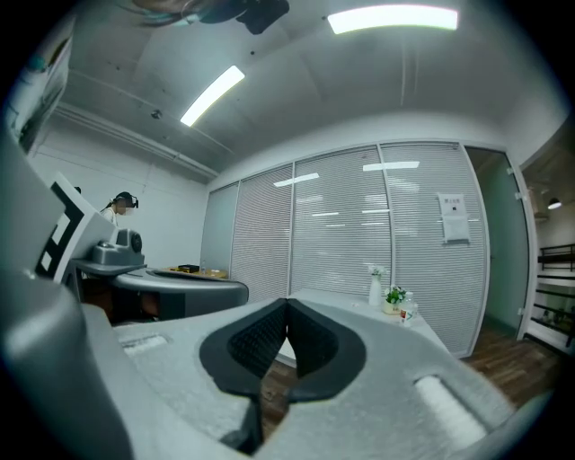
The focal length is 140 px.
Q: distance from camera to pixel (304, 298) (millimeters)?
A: 1088 millimeters.
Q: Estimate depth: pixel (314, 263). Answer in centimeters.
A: 148.4 centimeters.
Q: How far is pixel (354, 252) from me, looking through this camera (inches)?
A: 50.8 inches.
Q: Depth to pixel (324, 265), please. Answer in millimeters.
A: 1421 millimeters.
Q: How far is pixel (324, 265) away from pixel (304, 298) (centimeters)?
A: 47.2 centimeters.
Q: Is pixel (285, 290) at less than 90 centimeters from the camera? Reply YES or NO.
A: NO.
